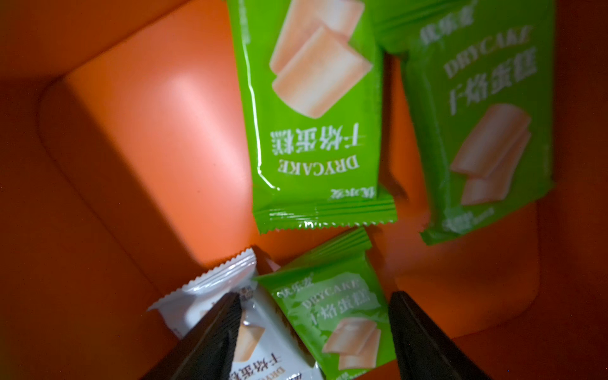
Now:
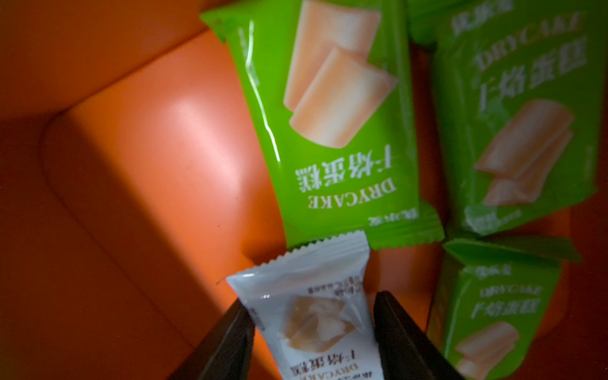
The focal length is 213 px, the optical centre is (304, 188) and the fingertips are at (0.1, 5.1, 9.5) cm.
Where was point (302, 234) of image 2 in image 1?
[269, 197]
